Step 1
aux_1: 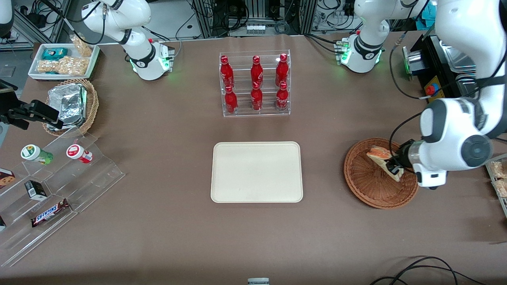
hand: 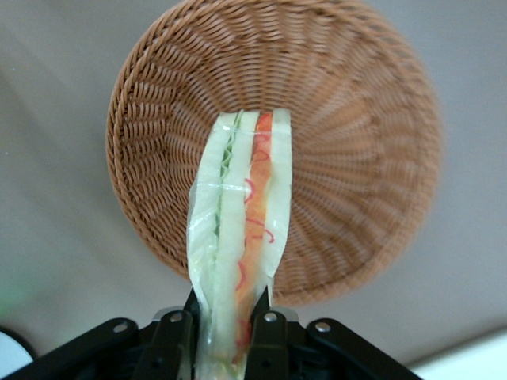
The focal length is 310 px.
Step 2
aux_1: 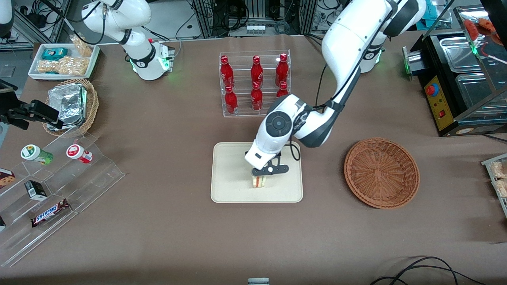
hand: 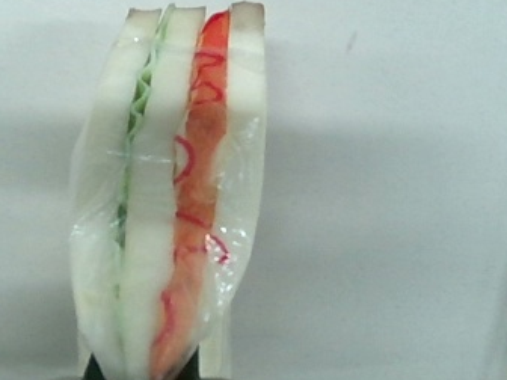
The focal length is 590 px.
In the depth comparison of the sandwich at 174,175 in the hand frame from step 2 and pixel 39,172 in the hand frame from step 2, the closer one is the sandwich at 174,175 in the hand frame from step 2.
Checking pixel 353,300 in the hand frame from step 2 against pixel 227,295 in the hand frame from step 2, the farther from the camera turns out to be pixel 353,300 in the hand frame from step 2.
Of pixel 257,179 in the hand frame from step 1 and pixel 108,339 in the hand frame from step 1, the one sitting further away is pixel 257,179 in the hand frame from step 1.
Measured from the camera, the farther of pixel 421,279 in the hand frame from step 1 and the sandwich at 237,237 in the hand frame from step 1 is pixel 421,279 in the hand frame from step 1.
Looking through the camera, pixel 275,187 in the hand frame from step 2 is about 0.267 m away.
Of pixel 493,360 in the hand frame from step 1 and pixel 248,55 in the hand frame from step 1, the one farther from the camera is pixel 493,360 in the hand frame from step 1.
